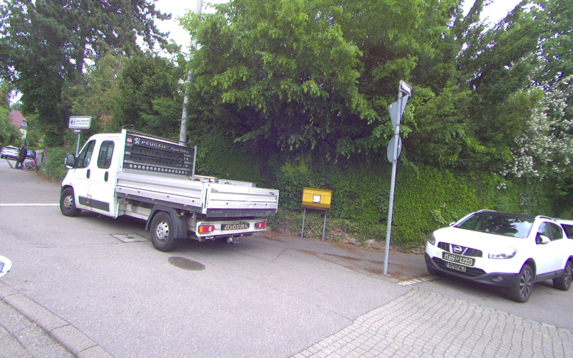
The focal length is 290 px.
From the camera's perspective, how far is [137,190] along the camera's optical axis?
231 inches

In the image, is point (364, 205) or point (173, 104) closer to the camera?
point (364, 205)

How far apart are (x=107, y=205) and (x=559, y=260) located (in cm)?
986

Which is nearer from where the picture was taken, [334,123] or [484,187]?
[334,123]

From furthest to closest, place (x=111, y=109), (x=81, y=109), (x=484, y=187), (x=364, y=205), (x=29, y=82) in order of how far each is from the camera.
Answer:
(x=29, y=82) → (x=81, y=109) → (x=111, y=109) → (x=484, y=187) → (x=364, y=205)

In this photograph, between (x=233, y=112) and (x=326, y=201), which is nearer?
(x=326, y=201)

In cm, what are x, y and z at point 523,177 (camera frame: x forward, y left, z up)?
(1035, -829, 32)

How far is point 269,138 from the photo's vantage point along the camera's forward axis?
875cm

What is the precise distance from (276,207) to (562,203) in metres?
14.7

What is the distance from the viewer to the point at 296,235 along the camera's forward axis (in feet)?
30.1

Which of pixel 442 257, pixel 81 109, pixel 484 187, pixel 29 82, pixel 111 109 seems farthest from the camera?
pixel 29 82

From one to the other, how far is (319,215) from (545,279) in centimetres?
534

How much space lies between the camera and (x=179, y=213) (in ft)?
17.7

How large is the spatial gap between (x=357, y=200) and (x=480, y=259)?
3881 millimetres

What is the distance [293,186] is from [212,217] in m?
4.46

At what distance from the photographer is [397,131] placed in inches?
250

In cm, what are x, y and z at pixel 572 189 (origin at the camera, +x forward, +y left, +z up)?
(1146, -1109, -11)

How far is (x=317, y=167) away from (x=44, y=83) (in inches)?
581

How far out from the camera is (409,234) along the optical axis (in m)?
8.91

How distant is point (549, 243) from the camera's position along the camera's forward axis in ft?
19.2

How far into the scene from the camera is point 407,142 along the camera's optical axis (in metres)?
9.04

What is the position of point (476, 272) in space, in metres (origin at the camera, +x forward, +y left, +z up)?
(5.53, -3.54, -1.55)

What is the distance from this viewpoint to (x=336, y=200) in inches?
350
